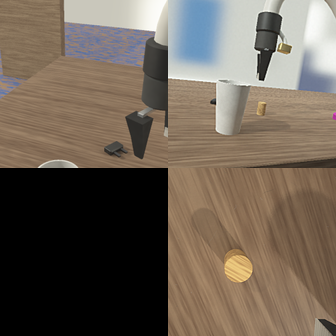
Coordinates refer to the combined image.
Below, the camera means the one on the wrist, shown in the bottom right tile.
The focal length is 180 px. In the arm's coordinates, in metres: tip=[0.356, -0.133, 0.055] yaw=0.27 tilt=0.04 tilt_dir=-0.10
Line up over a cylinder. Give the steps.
Cylinder: pixel (237, 266)
Where the gripper would land: (226, 275)
Offset right in the picture ≈ 0.009 m
Offset up in the picture ≈ 0.020 m
Picture right, in the arm's axes = (cos(yaw), sin(yaw)) = (cos(0.27), sin(0.27)) = (0.964, 0.267)
Picture up, in the arm's axes = (-sin(yaw), cos(yaw)) = (-0.267, 0.964)
Move = offset right · picture right + offset up · picture up = 0.009 · (0.964, 0.267) + 0.020 · (-0.267, 0.964) = (0.003, 0.022) m
Target = tip + move = (0.356, -0.133) + (0.003, 0.022) = (0.359, -0.111) m
Distance to move = √(0.003² + 0.022²) = 0.022 m
Lined up already (within 0.02 m)? 0.022 ≥ 0.02, so no
